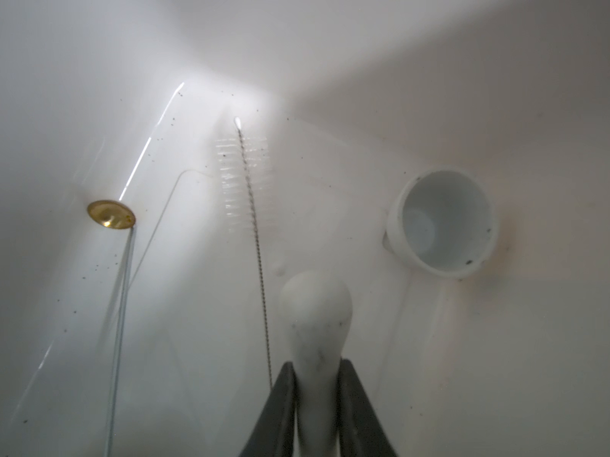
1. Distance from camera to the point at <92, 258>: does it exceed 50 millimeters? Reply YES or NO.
YES
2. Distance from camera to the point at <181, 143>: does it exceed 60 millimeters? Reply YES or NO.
YES
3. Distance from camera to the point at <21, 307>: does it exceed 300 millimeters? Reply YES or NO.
NO
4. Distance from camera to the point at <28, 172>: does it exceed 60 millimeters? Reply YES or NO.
YES
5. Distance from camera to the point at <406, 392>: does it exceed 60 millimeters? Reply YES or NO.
YES
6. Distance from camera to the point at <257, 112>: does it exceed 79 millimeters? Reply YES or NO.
YES
